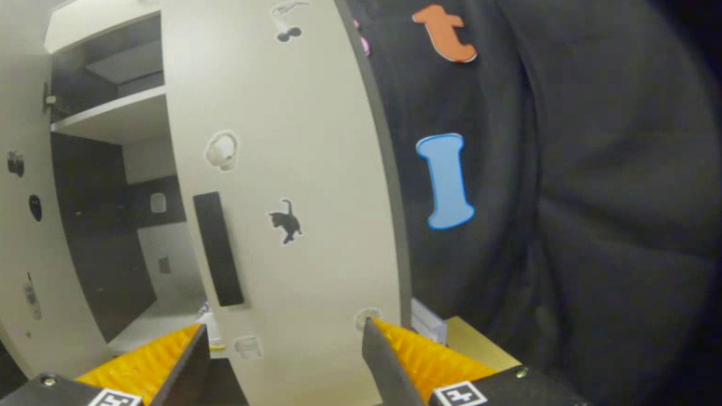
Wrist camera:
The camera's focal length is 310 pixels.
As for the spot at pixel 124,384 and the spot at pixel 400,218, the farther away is the spot at pixel 400,218.
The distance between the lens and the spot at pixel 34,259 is 0.20 meters.
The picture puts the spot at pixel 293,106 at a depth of 0.35 meters.
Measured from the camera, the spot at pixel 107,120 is 0.34 meters away.
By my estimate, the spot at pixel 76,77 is 0.31 meters from the camera.
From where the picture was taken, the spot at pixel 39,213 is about 0.23 meters away.
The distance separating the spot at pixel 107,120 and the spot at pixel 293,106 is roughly 0.33 meters.
